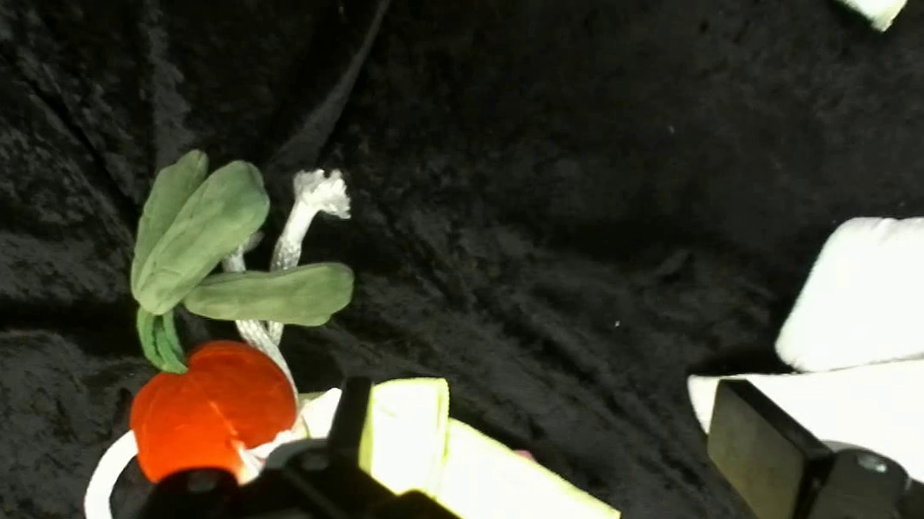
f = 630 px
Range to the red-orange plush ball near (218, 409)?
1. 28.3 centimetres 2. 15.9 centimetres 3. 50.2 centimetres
1.
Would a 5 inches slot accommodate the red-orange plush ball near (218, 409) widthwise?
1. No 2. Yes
2.
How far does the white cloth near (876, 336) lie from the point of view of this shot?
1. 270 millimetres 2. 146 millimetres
1.
